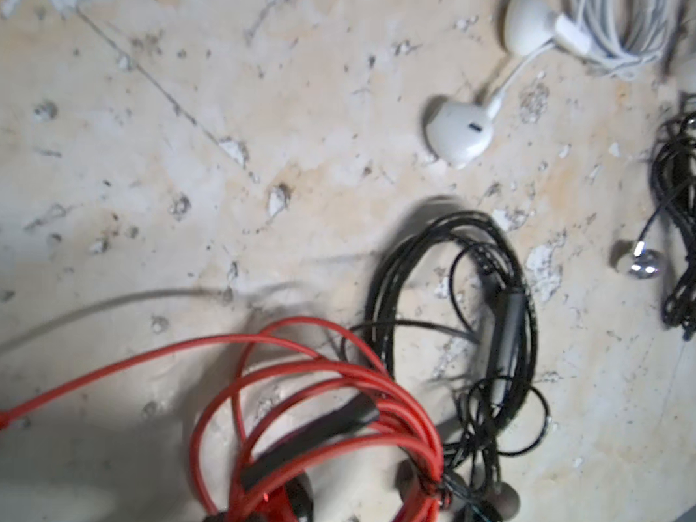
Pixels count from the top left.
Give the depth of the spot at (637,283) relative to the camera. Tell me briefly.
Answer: Close to 23.2 centimetres.
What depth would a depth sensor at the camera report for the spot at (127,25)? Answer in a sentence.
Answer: The depth is 8.2 centimetres.
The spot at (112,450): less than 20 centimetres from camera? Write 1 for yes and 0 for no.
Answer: 1
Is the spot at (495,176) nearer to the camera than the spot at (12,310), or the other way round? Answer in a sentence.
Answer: I'd say the spot at (12,310).
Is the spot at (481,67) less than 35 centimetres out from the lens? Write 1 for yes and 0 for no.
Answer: 1
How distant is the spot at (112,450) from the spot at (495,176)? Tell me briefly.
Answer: Roughly 13.9 centimetres.
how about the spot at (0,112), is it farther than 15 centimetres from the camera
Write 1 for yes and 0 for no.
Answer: 0
